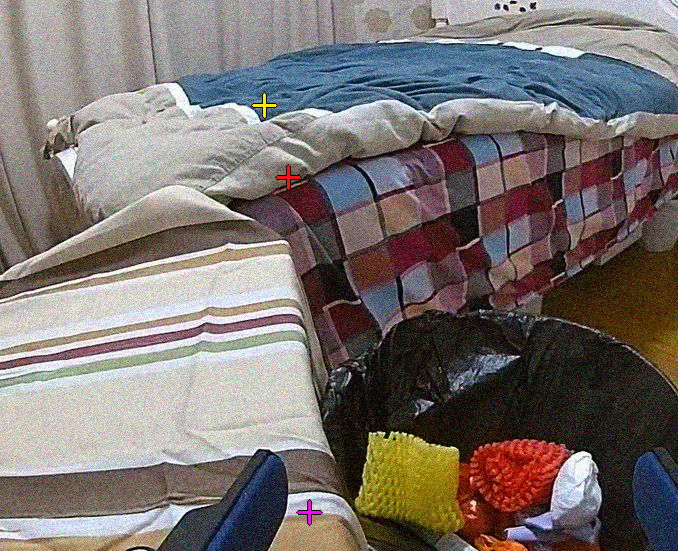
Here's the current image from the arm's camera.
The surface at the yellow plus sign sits thirty-three inches from the camera.
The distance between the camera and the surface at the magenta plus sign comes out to eight inches.
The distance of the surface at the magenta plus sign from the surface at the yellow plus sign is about twenty-nine inches.
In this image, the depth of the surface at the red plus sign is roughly twenty-four inches.
